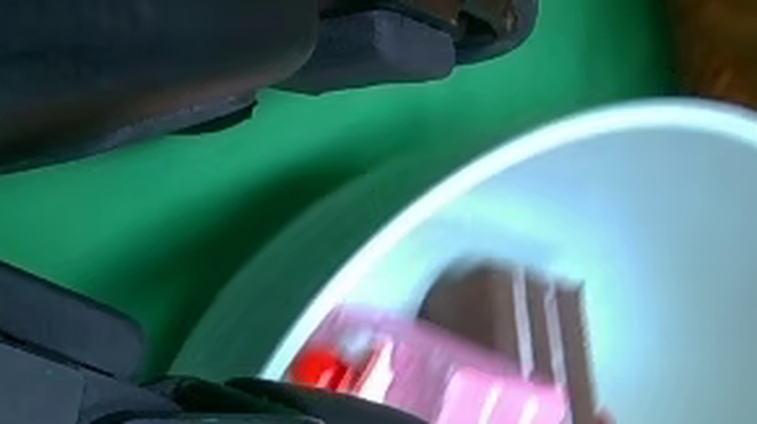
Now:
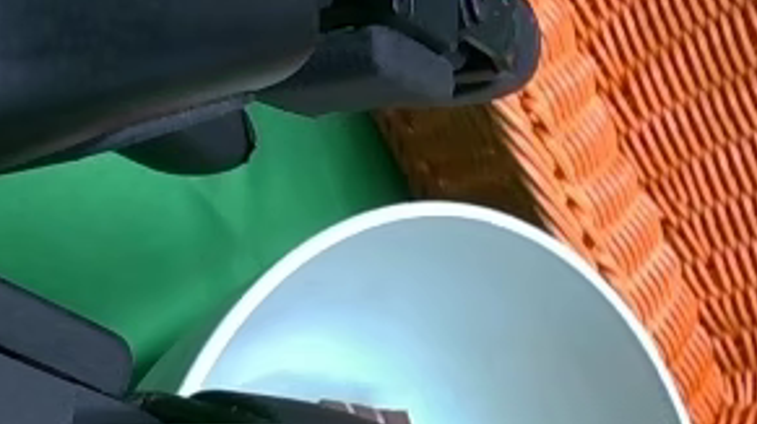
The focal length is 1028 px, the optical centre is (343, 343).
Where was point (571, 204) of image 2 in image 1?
out of view
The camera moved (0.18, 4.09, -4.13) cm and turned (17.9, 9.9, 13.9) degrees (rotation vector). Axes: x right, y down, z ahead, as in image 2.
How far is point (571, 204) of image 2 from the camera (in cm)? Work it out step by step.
In image 1: out of view, so can't triangulate
Depth ≈ 30.1 cm
